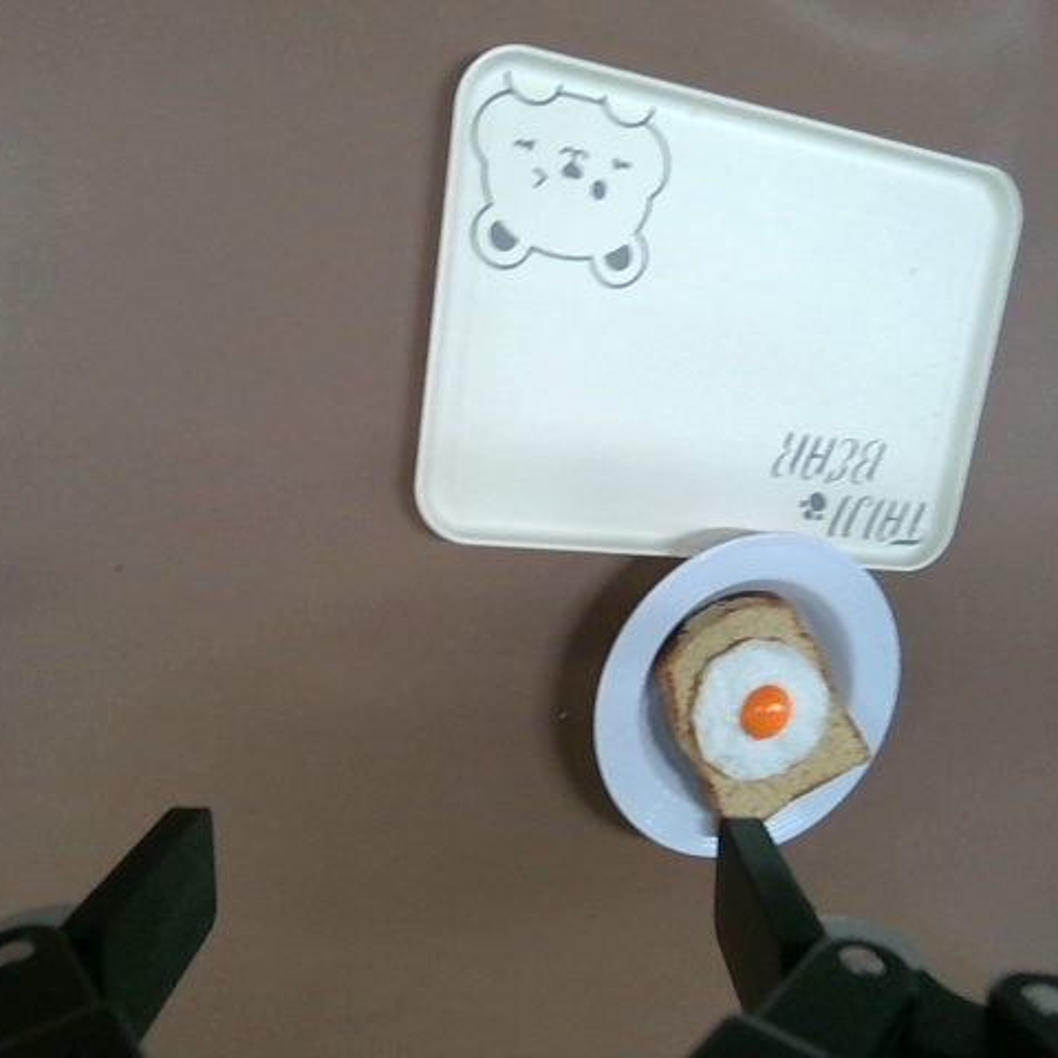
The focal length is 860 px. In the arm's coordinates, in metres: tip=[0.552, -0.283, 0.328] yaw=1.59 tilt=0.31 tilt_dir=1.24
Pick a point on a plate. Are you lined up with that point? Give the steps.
Plate: pixel (649, 776)
Spot straight below the gripper: (331, 544)
Gap right in the image: about 0.187 m
Gap up in the image: about -0.162 m
Image right, in the arm's axes = (cos(yaw), sin(yaw)) = (cos(1.59), sin(1.59)) = (-0.019, 1.000)
Image up, in the arm's axes = (-sin(yaw), cos(yaw)) = (-1.000, -0.019)
Move = gap right * image right + gap up * image up = 0.187 * (-0.019, 1.000) + (-0.162) * (-1.000, -0.019) = (0.158, 0.190) m
Target = tip + move = (0.552, -0.283) + (0.158, 0.190) = (0.710, -0.093) m
Length of the move = sqrt(0.158^2 + 0.190^2) = 0.247 m
Lined up (within 0.02 m)? 0.247 >= 0.02, so no
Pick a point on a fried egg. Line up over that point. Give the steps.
Fried egg: pixel (761, 704)
Spot straight below the gripper: (331, 544)
Gap right in the image: about 0.253 m
Gap up in the image: about -0.113 m
Image right, in the arm's axes = (cos(yaw), sin(yaw)) = (cos(1.59), sin(1.59)) = (-0.019, 1.000)
Image up, in the arm's axes = (-sin(yaw), cos(yaw)) = (-1.000, -0.019)
Move = gap right * image right + gap up * image up = 0.253 * (-0.019, 1.000) + (-0.113) * (-1.000, -0.019) = (0.108, 0.255) m
Target = tip + move = (0.552, -0.283) + (0.108, 0.255) = (0.660, -0.028) m
Length of the move = sqrt(0.108^2 + 0.255^2) = 0.277 m
Lined up to begin with (within 0.02 m)? 0.277 >= 0.02, so no
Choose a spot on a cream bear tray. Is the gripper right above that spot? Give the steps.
Cream bear tray: pixel (717, 318)
Spot straight below the gripper: (331, 544)
Gap right in the image: about 0.236 m
Gap up in the image: about 0.122 m
Image right, in the arm's axes = (cos(yaw), sin(yaw)) = (cos(1.59), sin(1.59)) = (-0.019, 1.000)
Image up, in the arm's axes = (-sin(yaw), cos(yaw)) = (-1.000, -0.019)
Move = gap right * image right + gap up * image up = 0.236 * (-0.019, 1.000) + 0.122 * (-1.000, -0.019) = (-0.126, 0.234) m
Target = tip + move = (0.552, -0.283) + (-0.126, 0.234) = (0.426, -0.049) m
Length of the move = sqrt((-0.126)^2 + 0.234^2) = 0.266 m
Lined up (within 0.02 m)? 0.266 >= 0.02, so no
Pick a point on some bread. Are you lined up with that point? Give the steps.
Bread: pixel (757, 616)
Spot straight below the gripper: (331, 544)
Gap right in the image: about 0.257 m
Gap up in the image: about -0.060 m
Image right, in the arm's axes = (cos(yaw), sin(yaw)) = (cos(1.59), sin(1.59)) = (-0.019, 1.000)
Image up, in the arm's axes = (-sin(yaw), cos(yaw)) = (-1.000, -0.019)
Move = gap right * image right + gap up * image up = 0.257 * (-0.019, 1.000) + (-0.060) * (-1.000, -0.019) = (0.055, 0.258) m
Target = tip + move = (0.552, -0.283) + (0.055, 0.258) = (0.607, -0.025) m
Length of the move = sqrt(0.055^2 + 0.258^2) = 0.264 m
Lined up (within 0.02 m)? 0.264 >= 0.02, so no
